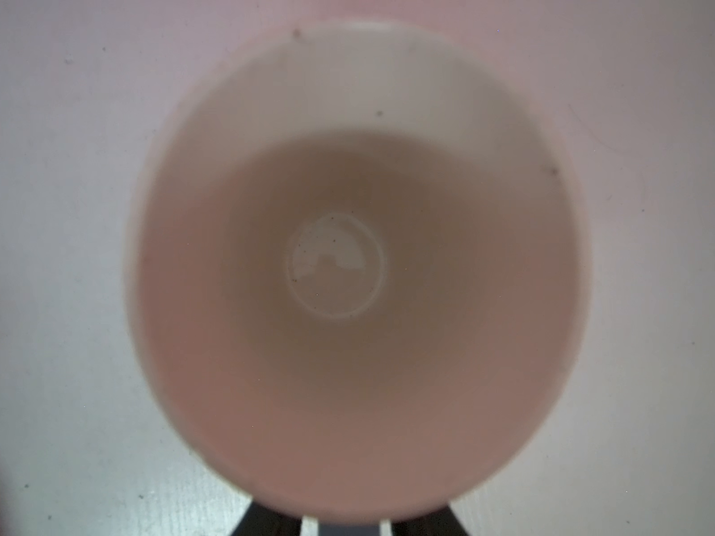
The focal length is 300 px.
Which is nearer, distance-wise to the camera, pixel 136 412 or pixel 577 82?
pixel 136 412

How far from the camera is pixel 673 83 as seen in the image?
176 mm

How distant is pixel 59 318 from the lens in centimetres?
13.7

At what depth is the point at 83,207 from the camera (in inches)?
5.41

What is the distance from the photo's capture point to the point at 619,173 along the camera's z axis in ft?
0.569

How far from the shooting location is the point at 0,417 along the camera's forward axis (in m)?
0.134

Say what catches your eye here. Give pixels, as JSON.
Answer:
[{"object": "handle", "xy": [350, 529]}]

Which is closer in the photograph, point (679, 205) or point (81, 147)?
point (81, 147)

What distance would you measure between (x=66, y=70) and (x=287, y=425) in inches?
7.36

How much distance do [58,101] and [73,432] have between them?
0.494ft

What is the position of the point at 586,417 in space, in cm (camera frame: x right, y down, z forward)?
(12.6, 7.7, 17.4)

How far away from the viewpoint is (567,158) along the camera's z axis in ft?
0.554

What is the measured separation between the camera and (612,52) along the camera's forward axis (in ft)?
0.563

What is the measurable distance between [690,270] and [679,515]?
13.0 centimetres

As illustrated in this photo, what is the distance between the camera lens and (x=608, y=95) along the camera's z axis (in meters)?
0.172

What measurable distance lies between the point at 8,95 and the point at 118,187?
0.209ft

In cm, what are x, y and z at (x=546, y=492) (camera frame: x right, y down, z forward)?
(10.3, 11.5, 17.2)
